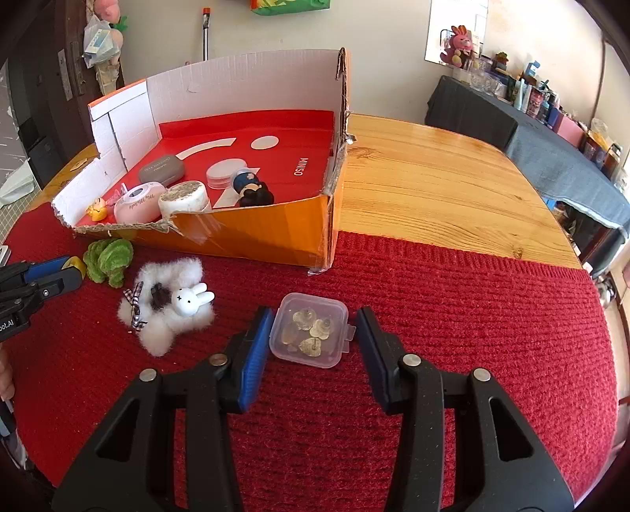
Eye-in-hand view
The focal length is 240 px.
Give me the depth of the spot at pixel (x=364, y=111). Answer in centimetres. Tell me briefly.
About 107.8 centimeters from the camera.

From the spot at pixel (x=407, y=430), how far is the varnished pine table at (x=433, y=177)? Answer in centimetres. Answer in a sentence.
It's about 24.7 centimeters.

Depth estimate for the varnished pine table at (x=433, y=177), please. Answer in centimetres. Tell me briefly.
Close to 23.2 centimeters.

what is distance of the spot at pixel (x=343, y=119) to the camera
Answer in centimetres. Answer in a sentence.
I'd say 14.9 centimeters.

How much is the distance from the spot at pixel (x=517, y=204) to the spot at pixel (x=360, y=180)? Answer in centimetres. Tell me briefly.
Around 20.3 centimeters.

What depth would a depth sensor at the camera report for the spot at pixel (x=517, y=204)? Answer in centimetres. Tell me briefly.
21.3 centimeters.

